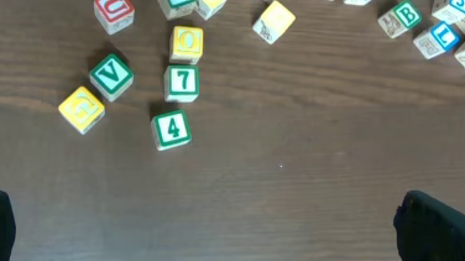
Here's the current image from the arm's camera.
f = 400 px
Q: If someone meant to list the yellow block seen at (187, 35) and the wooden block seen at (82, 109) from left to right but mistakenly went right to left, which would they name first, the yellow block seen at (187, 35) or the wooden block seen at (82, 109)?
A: The yellow block.
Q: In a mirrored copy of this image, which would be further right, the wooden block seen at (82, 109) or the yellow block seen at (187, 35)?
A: The wooden block.
